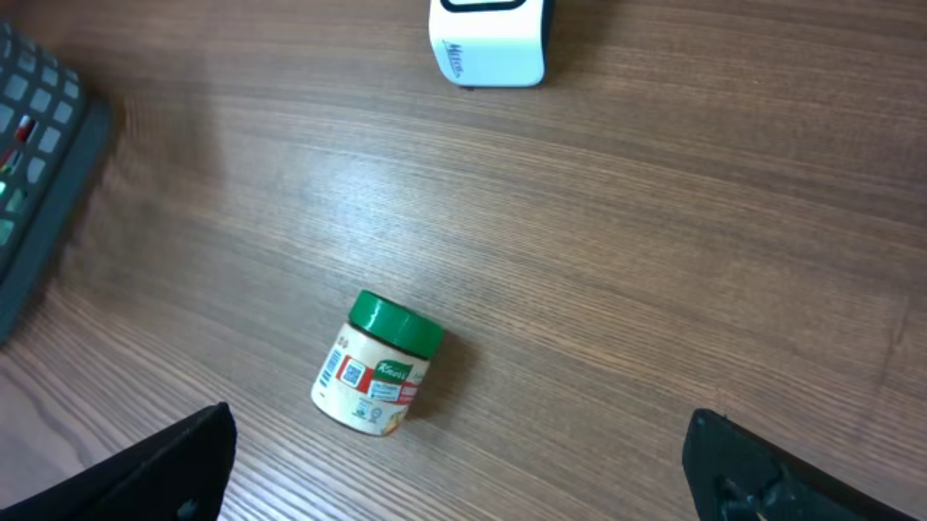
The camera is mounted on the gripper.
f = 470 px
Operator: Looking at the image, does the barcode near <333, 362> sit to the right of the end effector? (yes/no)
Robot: No.
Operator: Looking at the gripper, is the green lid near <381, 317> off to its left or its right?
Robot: Left.
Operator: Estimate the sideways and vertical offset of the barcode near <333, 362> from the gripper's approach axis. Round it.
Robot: Left by 0.08 metres; down by 0.12 metres.
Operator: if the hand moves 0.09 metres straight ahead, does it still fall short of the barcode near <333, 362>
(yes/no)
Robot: Yes.
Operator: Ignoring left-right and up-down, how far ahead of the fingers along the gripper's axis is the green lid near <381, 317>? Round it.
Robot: ~0.19 metres.
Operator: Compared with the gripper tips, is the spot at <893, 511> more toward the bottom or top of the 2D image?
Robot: Bottom.
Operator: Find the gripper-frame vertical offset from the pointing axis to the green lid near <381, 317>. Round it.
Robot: Down by 0.09 metres.
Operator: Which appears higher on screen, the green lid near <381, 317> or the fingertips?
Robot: The green lid near <381, 317>.
